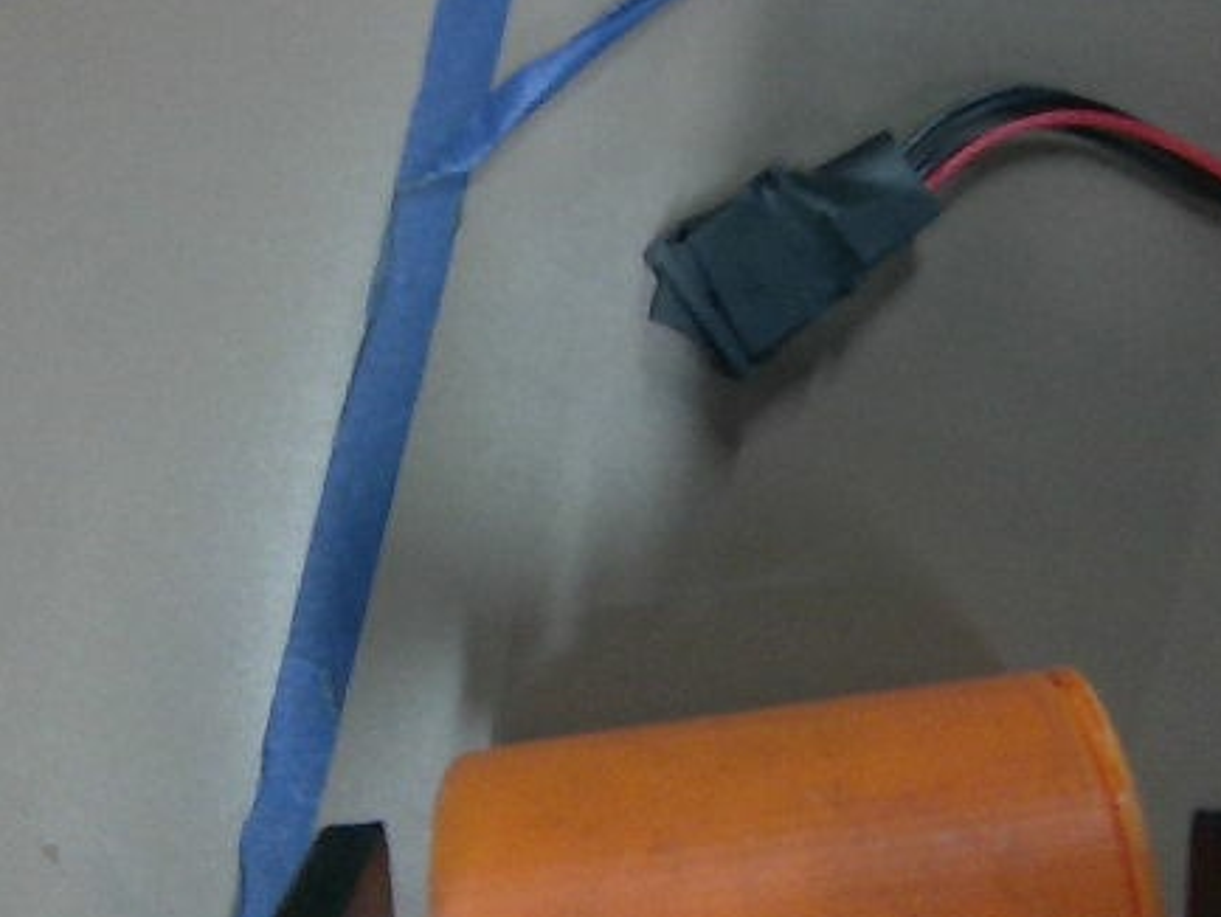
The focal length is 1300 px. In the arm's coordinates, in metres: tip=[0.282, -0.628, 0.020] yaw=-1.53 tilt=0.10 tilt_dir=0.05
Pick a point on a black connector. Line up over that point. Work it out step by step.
Black connector: pixel (783, 263)
Where the gripper would land: (778, 847)
Offset right in the picture ≈ 0.002 m
Offset up in the picture ≈ 0.073 m
Picture right, in the arm's axes = (cos(yaw), sin(yaw)) = (cos(-1.53), sin(-1.53)) = (0.041, -0.999)
Picture up, in the arm's axes = (-sin(yaw), cos(yaw)) = (0.999, 0.041)
Move = offset right · picture right + offset up · picture up = 0.002 · (0.041, -0.999) + 0.073 · (0.999, 0.041) = (0.073, 0.001) m
Goal = tip + move = (0.282, -0.628) + (0.073, 0.001) = (0.355, -0.627) m
Distance to move = √(0.073² + 0.001²) = 0.073 m
Lined up already (within 0.02 m)? 0.073 ≥ 0.02, so no
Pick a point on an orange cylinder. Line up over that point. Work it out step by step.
Orange cylinder: pixel (797, 853)
Where the gripper would land: (778, 847)
Offset right in the picture ≈ 0.001 m
Offset up in the picture ≈ 0.006 m
Picture right, in the arm's axes = (cos(yaw), sin(yaw)) = (cos(-1.53), sin(-1.53)) = (0.041, -0.999)
Picture up, in the arm's axes = (-sin(yaw), cos(yaw)) = (0.999, 0.041)
Move = offset right · picture right + offset up · picture up = 0.001 · (0.041, -0.999) + 0.006 · (0.999, 0.041) = (0.006, -0.001) m
Goal = tip + move = (0.282, -0.628) + (0.006, -0.001) = (0.288, -0.629) m
Distance to move = √(0.006² + (-0.001)²) = 0.006 m
Lined up already (within 0.02 m)? 0.006 < 0.02, so yes
